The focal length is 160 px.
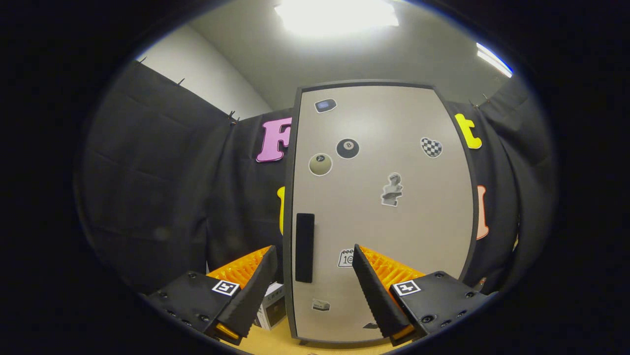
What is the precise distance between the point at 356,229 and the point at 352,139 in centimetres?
18.9

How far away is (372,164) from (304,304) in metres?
0.350

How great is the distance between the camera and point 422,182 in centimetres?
24.4

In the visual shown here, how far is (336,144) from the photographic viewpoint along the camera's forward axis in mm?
301

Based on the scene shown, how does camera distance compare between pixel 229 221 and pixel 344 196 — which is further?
pixel 229 221

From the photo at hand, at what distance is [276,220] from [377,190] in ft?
1.905

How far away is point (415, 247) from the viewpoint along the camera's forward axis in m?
0.224

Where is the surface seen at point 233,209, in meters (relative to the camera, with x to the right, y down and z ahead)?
(-0.468, 0.160, 0.777)

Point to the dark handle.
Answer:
[305, 248]

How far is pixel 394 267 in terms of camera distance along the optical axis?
0.099m

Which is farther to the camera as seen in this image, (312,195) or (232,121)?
(232,121)

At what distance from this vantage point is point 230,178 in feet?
2.763

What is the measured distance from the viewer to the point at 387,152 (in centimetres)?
27.2

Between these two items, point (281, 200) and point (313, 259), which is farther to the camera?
point (281, 200)

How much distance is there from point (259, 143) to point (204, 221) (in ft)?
2.103

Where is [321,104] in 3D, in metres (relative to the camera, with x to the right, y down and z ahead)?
(0.004, -0.211, 0.334)

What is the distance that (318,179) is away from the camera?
29.6 cm

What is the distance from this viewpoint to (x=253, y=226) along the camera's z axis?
74.0cm
